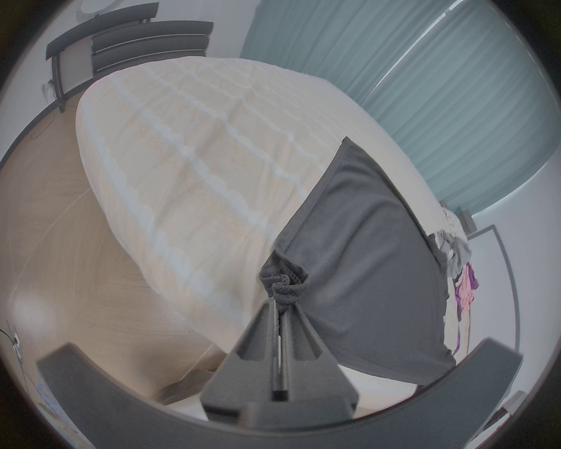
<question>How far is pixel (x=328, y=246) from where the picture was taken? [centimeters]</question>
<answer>17.4 centimeters.</answer>
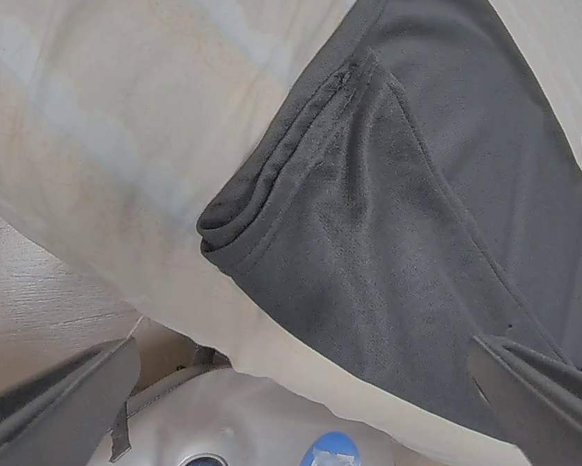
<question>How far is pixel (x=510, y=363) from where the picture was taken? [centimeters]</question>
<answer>7.8 centimeters.</answer>
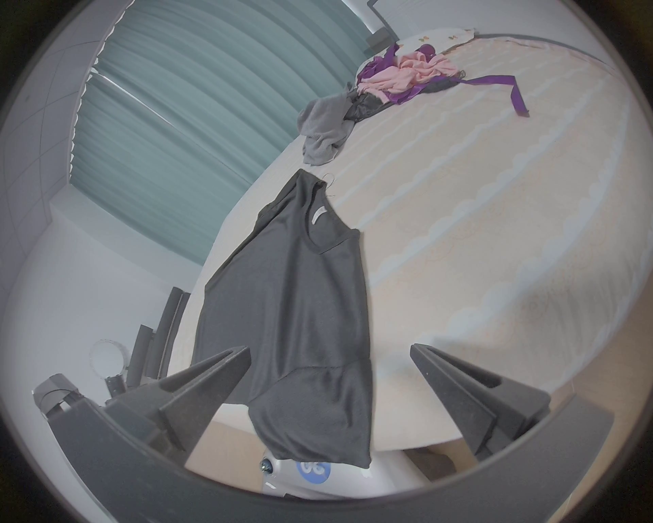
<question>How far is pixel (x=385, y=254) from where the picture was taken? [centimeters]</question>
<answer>16.7 centimeters.</answer>
